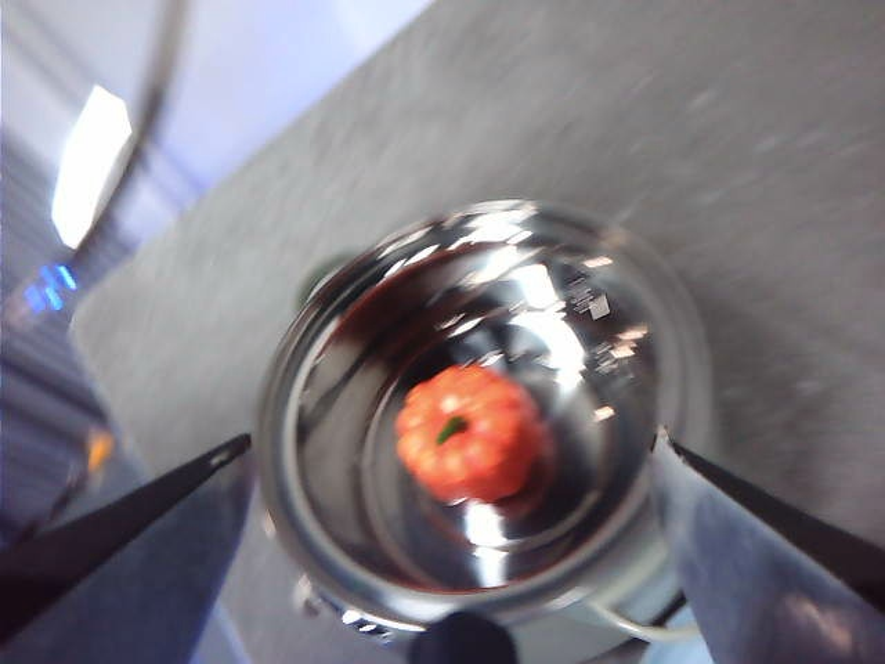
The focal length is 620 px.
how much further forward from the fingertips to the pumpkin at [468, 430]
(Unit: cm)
Approximately 17.5 cm.

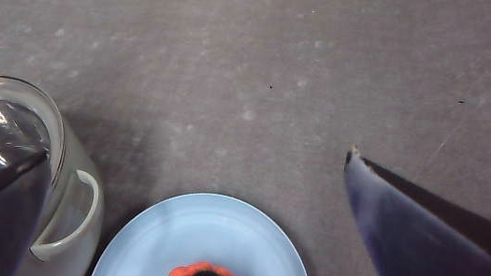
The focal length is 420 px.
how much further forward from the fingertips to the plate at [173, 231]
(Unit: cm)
Approximately 23.2 cm.

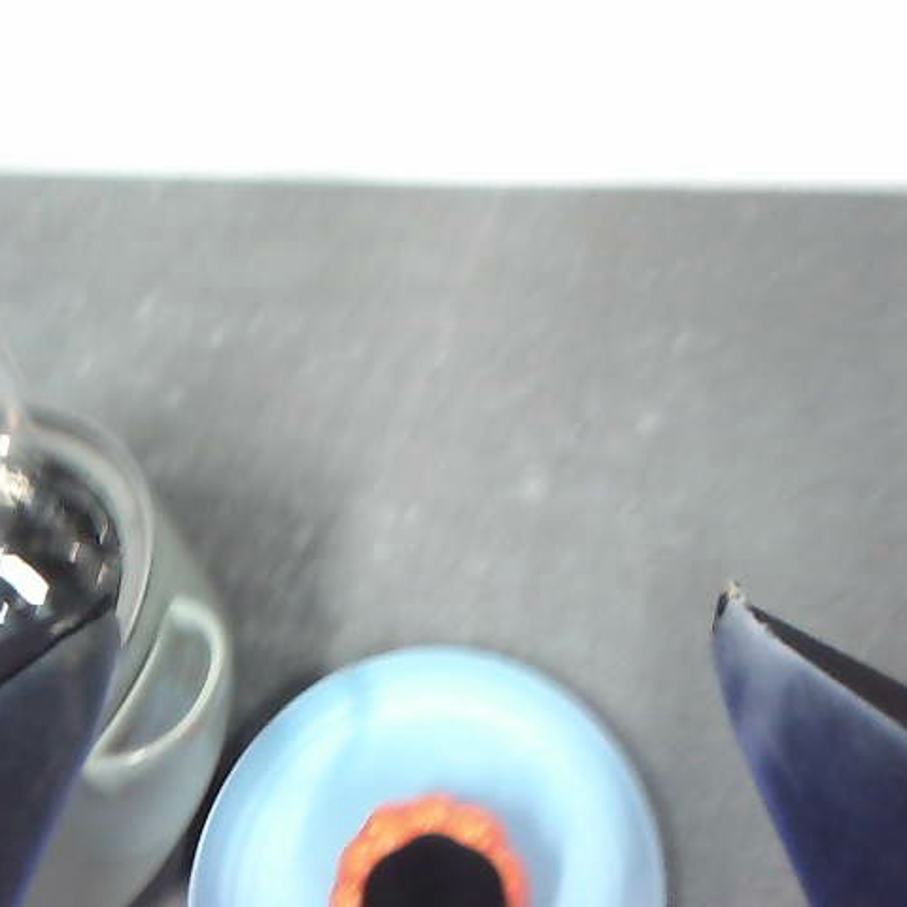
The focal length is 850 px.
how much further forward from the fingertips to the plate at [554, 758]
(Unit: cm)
Approximately 20.6 cm.

